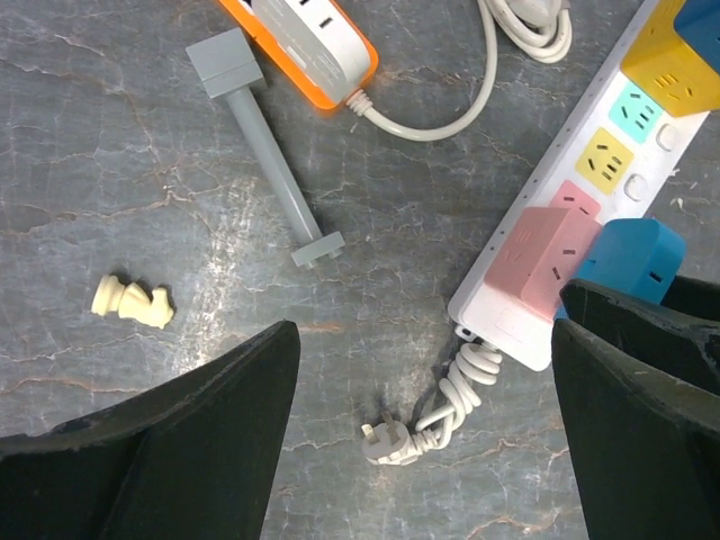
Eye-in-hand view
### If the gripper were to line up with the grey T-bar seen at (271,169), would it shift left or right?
left

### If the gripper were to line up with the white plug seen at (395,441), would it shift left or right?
left

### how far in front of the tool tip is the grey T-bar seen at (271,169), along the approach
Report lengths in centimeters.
14.8 centimeters

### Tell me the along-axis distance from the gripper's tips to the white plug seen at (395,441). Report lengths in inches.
1.6 inches

